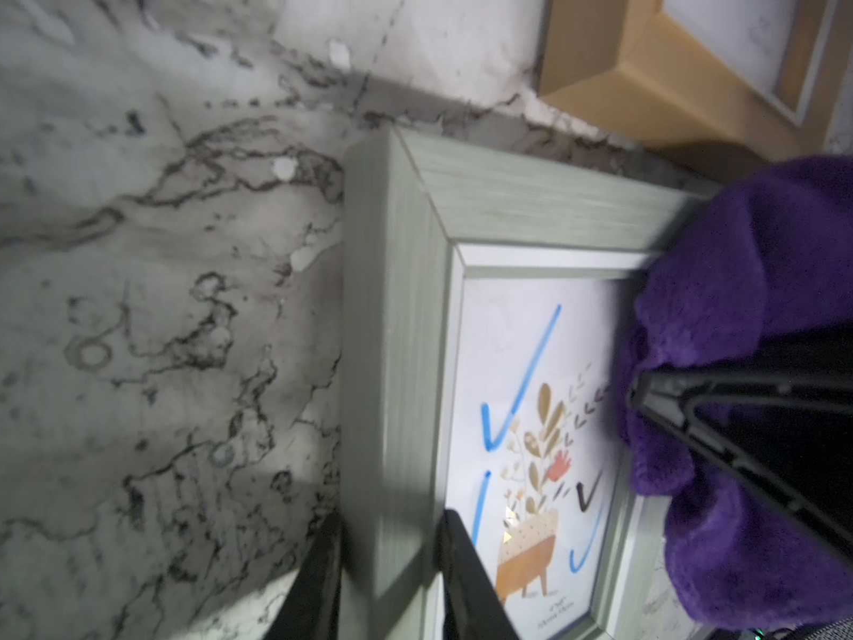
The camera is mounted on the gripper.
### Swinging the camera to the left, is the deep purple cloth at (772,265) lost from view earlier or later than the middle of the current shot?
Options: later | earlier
earlier

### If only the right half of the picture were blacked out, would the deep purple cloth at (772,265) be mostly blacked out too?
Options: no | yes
yes

